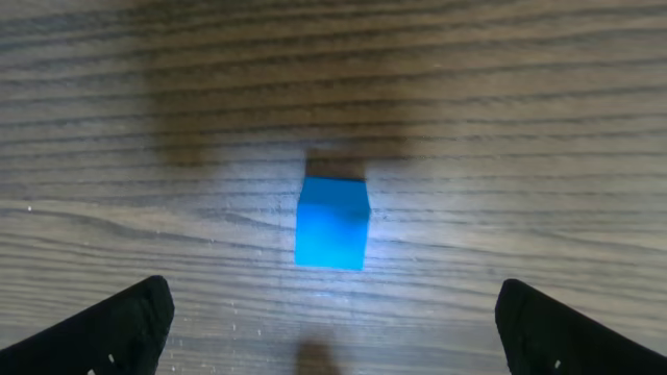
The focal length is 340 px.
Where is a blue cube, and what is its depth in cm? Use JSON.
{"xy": [335, 208], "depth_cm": 12.2}
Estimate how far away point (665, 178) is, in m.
0.149
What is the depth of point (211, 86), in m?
0.134
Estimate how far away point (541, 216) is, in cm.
15.5
